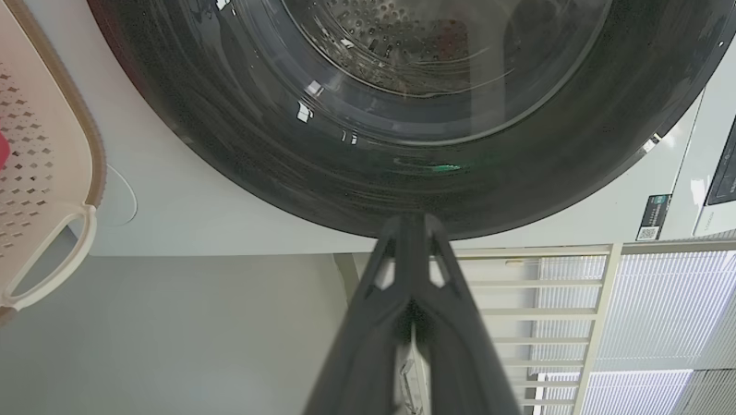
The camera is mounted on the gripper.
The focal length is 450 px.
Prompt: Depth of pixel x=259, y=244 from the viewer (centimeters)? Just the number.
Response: 50.7

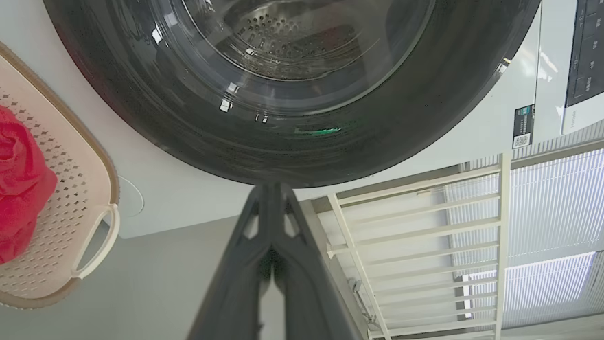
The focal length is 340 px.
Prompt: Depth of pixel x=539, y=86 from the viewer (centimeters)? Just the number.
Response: 41.4

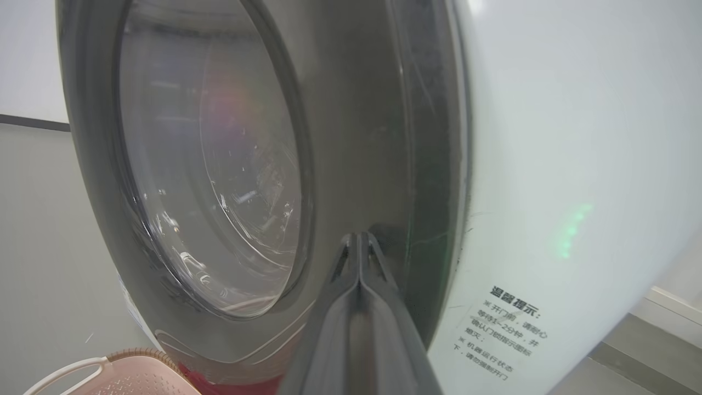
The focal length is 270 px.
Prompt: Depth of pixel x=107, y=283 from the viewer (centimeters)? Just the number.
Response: 68.3

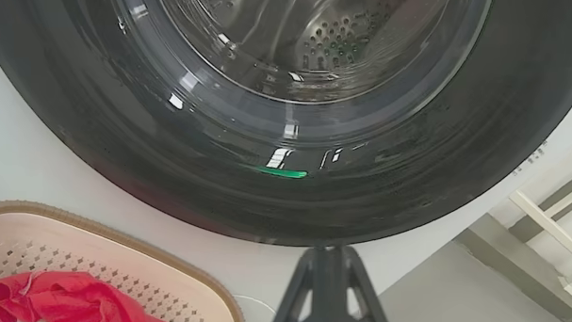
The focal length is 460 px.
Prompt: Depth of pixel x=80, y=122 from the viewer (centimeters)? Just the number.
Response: 43.6

